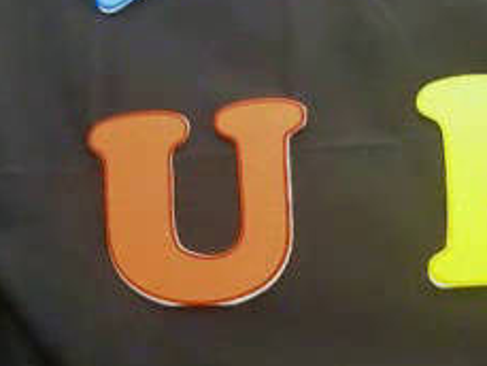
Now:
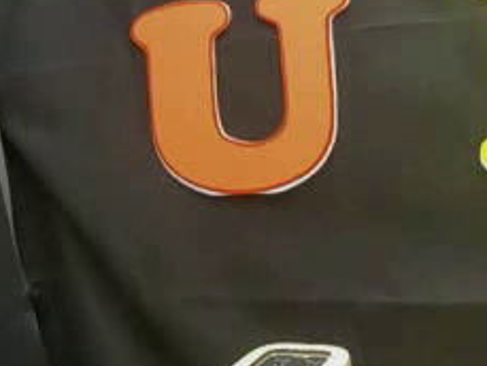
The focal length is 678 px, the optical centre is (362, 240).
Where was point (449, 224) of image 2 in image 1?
[398, 332]
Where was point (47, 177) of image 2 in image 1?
[0, 279]
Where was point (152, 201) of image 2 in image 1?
[106, 308]
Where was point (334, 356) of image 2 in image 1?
out of view
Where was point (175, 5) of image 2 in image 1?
[134, 115]
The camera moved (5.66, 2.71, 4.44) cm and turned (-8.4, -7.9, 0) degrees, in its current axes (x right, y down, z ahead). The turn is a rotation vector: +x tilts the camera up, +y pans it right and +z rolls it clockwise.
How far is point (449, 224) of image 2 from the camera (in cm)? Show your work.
In image 1: (398, 332)
Lens distortion: too large to triangulate
Depth by eye ~ 76.9 cm
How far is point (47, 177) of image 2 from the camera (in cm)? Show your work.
In image 1: (0, 279)
Lens distortion: too large to triangulate
Depth by eye ~ 91.7 cm
